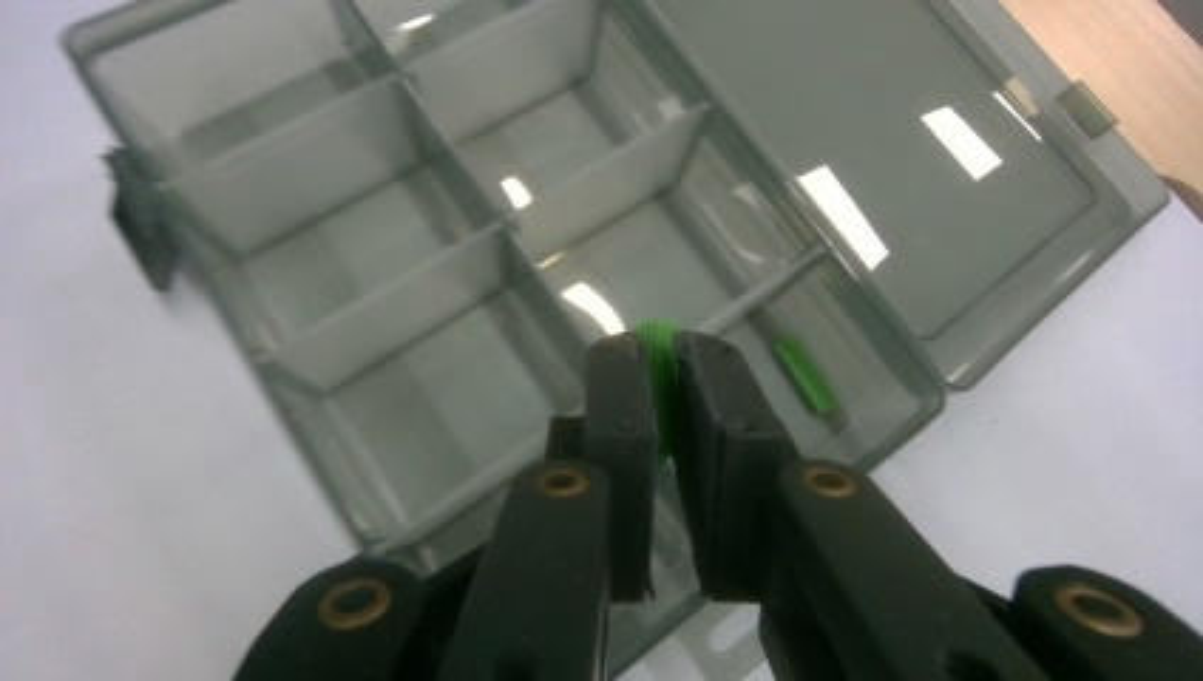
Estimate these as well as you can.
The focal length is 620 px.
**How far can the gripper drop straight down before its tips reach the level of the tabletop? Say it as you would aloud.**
seven centimetres

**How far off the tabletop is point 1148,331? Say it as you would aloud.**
zero centimetres

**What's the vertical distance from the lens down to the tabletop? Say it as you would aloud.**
eighteen centimetres

